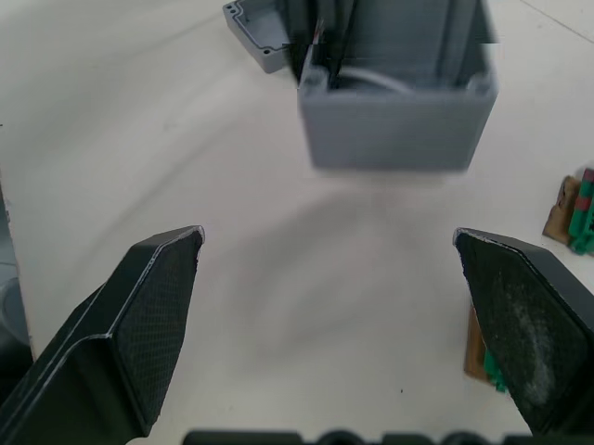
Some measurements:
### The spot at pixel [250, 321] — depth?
17.0 cm

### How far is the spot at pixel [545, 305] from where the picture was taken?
6.5 cm

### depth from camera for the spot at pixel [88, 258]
20.1 cm

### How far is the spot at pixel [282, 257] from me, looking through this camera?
18.5 cm

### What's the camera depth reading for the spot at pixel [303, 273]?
18.0 cm

